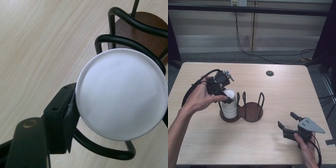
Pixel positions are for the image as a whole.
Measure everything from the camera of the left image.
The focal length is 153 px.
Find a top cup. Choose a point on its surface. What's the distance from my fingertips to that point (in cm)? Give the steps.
Where the fingertips would meet: pixel (118, 94), depth ≈ 11.4 cm
Top cup: pixel (122, 94), depth ≈ 8.5 cm
Ahead = object depth - fingertip depth = 8.5 - 11.4 = -2.9 cm
Right of the fingertips ≈ -0.1 cm
Down from the fingertips ≈ -0.2 cm
Straight-line distance = √(ahead² + right² + down²) = √((-2.9)² + (-0.1)² + (-0.2)²) = 2.9 cm
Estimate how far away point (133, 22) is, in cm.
12.6
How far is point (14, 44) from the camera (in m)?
0.262
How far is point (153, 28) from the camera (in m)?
0.124
